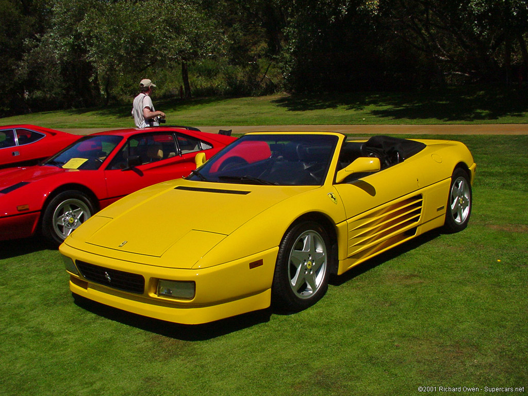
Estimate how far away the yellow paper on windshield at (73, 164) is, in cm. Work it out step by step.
Edge pixels: (62, 167), (88, 159)
Physical span ≈ 33.5 cm
Apparent span = √((88 − 62)² + (167 − 159)²) = 27 px
Focal length ≈ 520 px
Depth = focal length × physical span / apparent span = 520 × 33.5 / 27 = 645.2 cm
